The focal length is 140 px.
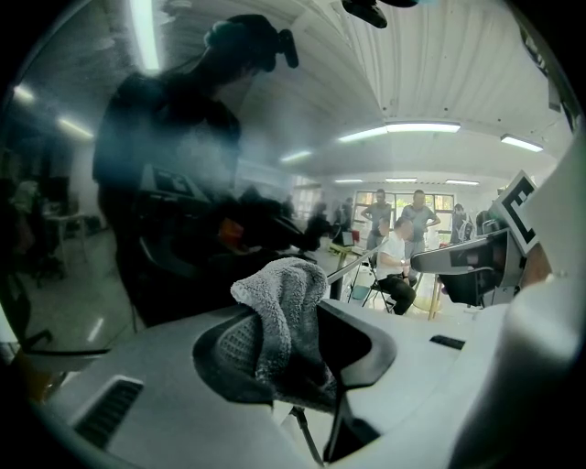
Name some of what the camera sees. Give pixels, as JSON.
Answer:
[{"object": "bunched grey cloth", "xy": [282, 297]}]

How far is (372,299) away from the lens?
6.055 ft

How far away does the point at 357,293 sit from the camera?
1.97m

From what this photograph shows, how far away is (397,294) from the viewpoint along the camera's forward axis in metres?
1.27
